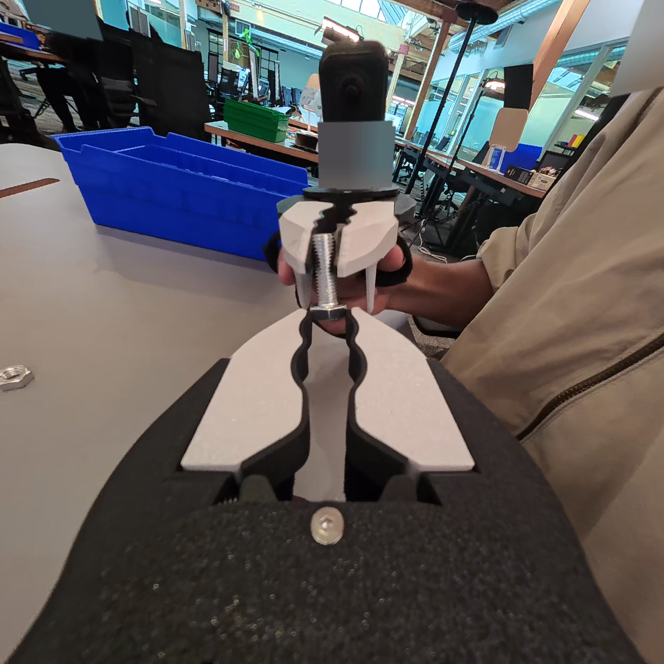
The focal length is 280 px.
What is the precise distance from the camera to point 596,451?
0.20 metres

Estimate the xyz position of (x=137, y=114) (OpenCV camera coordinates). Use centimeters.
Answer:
(-215.6, -241.3, 308.7)

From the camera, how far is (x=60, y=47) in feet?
7.72

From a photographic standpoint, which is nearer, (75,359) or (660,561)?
(660,561)

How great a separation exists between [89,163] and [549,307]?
526mm

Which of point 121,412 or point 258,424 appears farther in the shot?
point 121,412

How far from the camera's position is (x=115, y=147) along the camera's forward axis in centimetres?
41.6

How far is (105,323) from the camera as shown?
0.855ft

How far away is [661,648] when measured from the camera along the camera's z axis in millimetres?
147

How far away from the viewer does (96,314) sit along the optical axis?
10.45 inches

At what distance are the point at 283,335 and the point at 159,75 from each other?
2583 mm

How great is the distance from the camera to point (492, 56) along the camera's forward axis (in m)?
4.77

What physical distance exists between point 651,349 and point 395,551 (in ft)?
0.85

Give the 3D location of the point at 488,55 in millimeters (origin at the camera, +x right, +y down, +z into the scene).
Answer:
(2741, -4843, 4879)

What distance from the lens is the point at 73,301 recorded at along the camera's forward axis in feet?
0.89

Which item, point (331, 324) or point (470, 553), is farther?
point (331, 324)

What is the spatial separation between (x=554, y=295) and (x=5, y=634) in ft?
1.31
